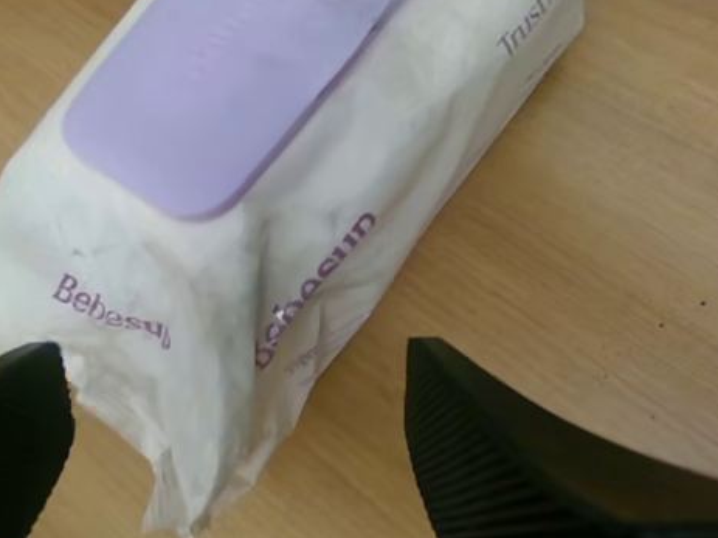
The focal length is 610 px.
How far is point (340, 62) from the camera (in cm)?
15.0
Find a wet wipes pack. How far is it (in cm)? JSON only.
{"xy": [310, 182], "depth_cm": 14.9}
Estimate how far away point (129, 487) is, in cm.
20.4
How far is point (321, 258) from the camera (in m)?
0.15
